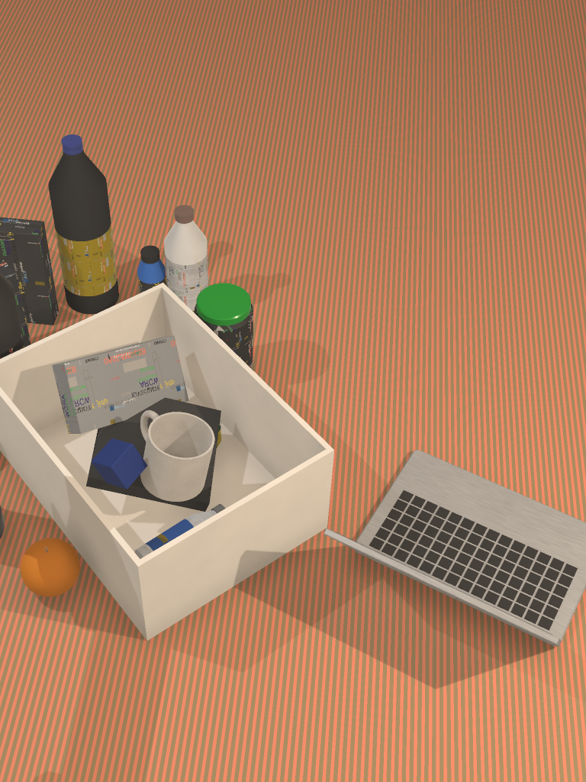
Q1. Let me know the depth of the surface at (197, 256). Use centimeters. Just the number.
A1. 176

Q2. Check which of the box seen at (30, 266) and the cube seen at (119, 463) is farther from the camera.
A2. box

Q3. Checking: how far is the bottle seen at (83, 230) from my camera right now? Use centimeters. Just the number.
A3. 172

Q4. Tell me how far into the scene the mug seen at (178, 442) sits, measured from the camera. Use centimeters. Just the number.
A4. 154

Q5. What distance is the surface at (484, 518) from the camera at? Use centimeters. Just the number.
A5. 158

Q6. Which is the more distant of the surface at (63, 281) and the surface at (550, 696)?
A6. surface at (63, 281)

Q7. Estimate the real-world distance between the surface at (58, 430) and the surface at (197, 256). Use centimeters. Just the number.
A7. 35

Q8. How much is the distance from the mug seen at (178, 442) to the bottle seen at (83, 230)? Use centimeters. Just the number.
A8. 40

